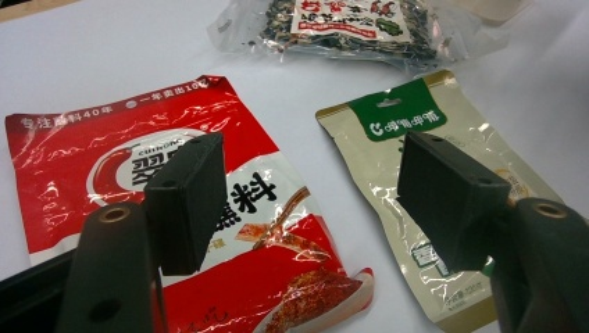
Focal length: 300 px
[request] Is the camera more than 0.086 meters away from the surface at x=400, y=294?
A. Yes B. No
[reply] A. Yes
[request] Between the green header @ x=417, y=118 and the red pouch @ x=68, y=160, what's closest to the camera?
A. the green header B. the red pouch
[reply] B. the red pouch
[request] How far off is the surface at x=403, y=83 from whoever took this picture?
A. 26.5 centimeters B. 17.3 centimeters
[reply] A. 26.5 centimeters
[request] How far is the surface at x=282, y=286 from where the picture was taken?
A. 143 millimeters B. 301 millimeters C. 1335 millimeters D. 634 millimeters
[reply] A. 143 millimeters
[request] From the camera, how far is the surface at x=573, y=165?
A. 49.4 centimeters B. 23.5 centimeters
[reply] B. 23.5 centimeters
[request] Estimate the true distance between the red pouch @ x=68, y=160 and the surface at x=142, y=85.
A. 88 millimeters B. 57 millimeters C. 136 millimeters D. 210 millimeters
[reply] A. 88 millimeters
